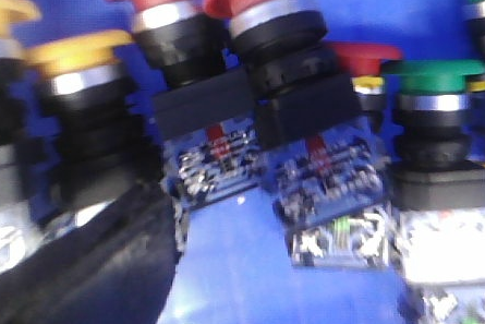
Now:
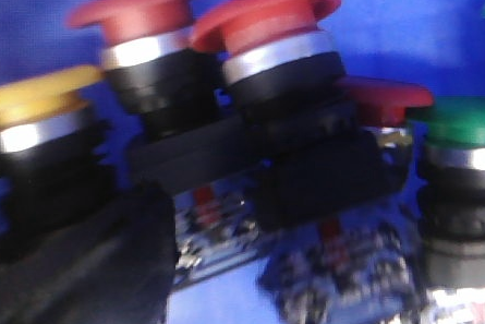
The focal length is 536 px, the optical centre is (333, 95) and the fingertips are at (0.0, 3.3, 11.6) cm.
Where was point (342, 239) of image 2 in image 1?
[324, 150]
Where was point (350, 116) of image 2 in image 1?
[330, 60]
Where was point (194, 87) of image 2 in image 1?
[206, 45]
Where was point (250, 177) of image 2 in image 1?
[251, 117]
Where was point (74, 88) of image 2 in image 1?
[110, 46]
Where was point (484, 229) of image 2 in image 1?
[448, 160]
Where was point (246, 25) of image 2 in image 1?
out of view
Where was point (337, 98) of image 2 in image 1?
[319, 45]
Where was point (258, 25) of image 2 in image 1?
out of view
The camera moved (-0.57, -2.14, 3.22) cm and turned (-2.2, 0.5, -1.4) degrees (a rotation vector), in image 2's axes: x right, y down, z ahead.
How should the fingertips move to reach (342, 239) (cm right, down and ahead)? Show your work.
Match in image 1: (324, 150)
Lens distortion: small
With the camera's turn undone = (324, 150) rotated by (2.2, -0.5, 1.4) degrees = (318, 129)
Shift in y = 129 − 239 = -110 px
Pixels from centre = 129 − 95 = 34 px
Depth = (focal length × move down − pixels from centre × move ahead) ÷ shift = (536 × (-2.14) − 34 × 3.22) ÷ (-110) = (-1147.04 − 109.48) ÷ (-110) = -1256.52 ÷ (-110) = 11.4 cm
Right of the camera = (x − centre x) × depth ÷ focal length = (342 − 333) × 11.4 ÷ 536 = 0.2 cm
Down from the camera = (y − centre y) × depth ÷ focal length = (239 − 95) × 11.4 ÷ 536 = 3.1 cm
Offset = (right, down, depth) − fingertips = (0.2, 3.1, 11.4) − (0.0, 3.3, 11.6) = (0.2, -0.2, -0.2) cm
Between the fingers? yes
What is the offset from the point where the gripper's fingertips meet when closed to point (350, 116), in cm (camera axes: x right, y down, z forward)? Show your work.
Match in image 1: (330, 60)
Lens distortion: small
With the camera's turn undone = (330, 60) rotated by (2.2, -0.5, 1.4) degrees = (326, 39)
Shift in y = 39 − 116 = -77 px
Pixels from centre = 39 − 95 = -56 px
Depth = (focal length × move down − pixels from centre × move ahead) ÷ shift = (536 × (-2.14) − (-56) × 3.22) ÷ (-77) = (-1147.04 − (-180.32)) ÷ (-77) = -966.72 ÷ (-77) = 12.6 cm
Right of the camera = (x − centre x) × depth ÷ focal length = (350 − 333) × 12.6 ÷ 536 = 0.4 cm
Down from the camera = (y − centre y) × depth ÷ focal length = (116 − 95) × 12.6 ÷ 536 = 0.5 cm
Offset = (right, down, depth) − fingertips = (0.4, 0.5, 12.6) − (0.0, 3.3, 11.6) = (0.4, -2.8, 1.0) cm
Between the fingers? no
